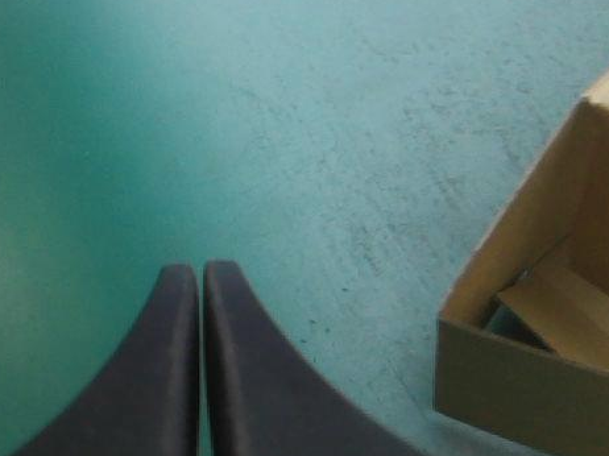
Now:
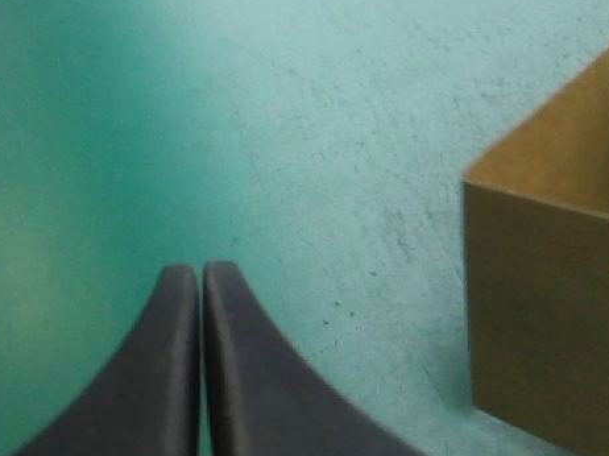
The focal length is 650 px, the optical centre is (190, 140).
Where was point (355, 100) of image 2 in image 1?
[313, 118]
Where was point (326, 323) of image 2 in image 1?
[304, 342]
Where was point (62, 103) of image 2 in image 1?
[26, 139]
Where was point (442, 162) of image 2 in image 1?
[399, 175]
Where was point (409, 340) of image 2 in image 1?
[382, 352]
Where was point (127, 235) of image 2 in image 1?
[103, 269]
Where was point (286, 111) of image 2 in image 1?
[248, 133]
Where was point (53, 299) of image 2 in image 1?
[36, 341]
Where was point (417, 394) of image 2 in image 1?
[393, 404]
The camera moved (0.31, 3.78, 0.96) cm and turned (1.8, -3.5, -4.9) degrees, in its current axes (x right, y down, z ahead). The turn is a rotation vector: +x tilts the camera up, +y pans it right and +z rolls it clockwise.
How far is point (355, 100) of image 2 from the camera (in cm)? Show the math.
Same point in image 1: (313, 118)
Lens distortion: small
Corrected for the turn = (313, 118) rotated by (-1.8, 3.5, 4.9) degrees = (355, 151)
Shift in y = 151 - 100 = 51 px
Pixels from centre = 151 - 140 = 11 px
Depth = (focal length * move down - pixels from centre * move ahead) / shift = (650 * 3.78 - 11 * 0.96) / 51 = (2457 - 10.56) / 51 = 2446.44 / 51 = 48.0 cm
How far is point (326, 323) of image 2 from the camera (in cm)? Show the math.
Same point in image 1: (304, 342)
Lens distortion: small
Corrected for the turn = (304, 342) rotated by (-1.8, 3.5, 4.9) degrees = (328, 378)
Shift in y = 378 - 323 = 55 px
Pixels from centre = 378 - 140 = 238 px
Depth = (focal length * move down - pixels from centre * move ahead) / shift = (650 * 3.78 - 238 * 0.96) / 55 = (2457 - 228.48) / 55 = 2228.52 / 55 = 40.5 cm
